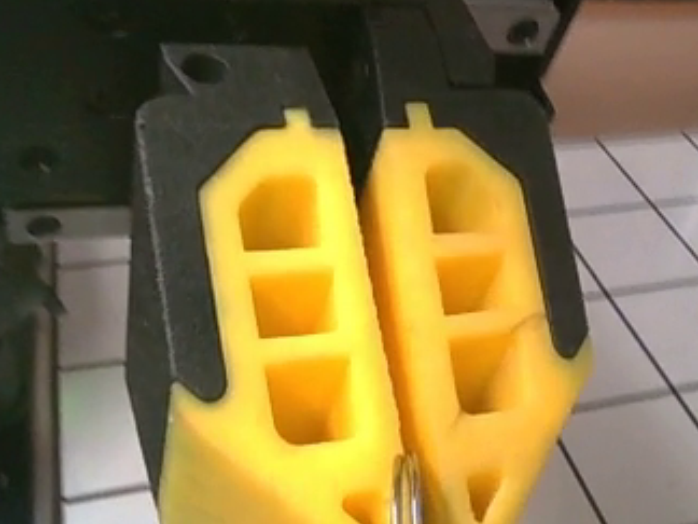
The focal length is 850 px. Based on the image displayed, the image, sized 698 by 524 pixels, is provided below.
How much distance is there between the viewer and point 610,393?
0.570 meters

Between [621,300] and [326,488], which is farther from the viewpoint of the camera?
[621,300]

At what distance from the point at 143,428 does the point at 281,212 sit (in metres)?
0.038

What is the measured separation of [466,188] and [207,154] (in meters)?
0.036

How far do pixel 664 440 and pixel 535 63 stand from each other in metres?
0.452

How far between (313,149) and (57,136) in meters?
0.044

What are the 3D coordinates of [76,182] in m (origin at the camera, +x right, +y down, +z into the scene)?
(-0.044, -0.013, 0.139)

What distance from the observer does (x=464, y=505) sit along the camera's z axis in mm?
101

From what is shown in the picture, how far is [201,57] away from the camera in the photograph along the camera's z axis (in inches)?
4.56

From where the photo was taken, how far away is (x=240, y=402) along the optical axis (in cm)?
9.7

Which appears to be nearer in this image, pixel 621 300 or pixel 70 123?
pixel 70 123

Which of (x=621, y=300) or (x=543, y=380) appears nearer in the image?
(x=543, y=380)

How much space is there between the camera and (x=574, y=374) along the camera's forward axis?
0.110 metres

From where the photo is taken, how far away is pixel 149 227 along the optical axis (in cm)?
10.2

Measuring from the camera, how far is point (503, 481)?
104mm

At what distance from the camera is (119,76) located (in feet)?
0.401

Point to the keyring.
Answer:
(406, 499)

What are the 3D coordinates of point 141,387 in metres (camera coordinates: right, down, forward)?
(-0.029, 0.017, 0.119)
